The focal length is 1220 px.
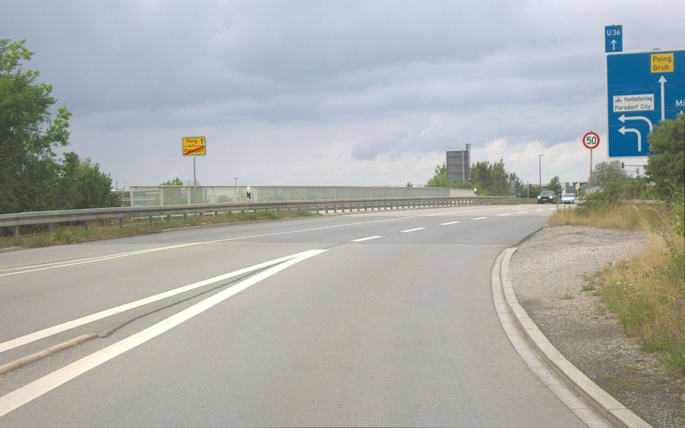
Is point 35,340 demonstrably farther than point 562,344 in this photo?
Yes

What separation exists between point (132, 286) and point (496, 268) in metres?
6.87

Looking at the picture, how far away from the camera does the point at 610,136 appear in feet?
135

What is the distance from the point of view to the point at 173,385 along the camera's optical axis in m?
9.71

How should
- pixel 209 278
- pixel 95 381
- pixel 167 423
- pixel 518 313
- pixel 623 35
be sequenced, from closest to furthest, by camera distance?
pixel 167 423 → pixel 95 381 → pixel 518 313 → pixel 209 278 → pixel 623 35

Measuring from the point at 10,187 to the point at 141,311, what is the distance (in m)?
22.6

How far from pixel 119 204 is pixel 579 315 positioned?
30452 millimetres

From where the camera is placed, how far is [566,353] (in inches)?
443

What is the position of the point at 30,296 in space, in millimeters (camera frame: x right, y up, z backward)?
(-4486, -1245, -17690)

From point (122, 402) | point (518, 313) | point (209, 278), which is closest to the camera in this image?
point (122, 402)

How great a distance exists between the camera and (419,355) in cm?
1162

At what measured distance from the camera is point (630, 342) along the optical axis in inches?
461

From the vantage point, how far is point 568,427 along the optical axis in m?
8.04

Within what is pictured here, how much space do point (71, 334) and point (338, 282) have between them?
23.3 ft

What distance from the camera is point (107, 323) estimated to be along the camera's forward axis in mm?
14213

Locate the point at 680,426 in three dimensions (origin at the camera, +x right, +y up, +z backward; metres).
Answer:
(2.17, -1.37, -7.78)

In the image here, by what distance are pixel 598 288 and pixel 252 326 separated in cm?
533

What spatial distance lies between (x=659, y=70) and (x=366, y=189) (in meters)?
32.3

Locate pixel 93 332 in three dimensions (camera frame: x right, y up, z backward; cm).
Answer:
(-270, -134, -1339)

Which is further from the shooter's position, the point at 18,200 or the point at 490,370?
the point at 18,200

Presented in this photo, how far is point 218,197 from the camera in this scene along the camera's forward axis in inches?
1979

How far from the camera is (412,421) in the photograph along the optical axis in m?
8.27
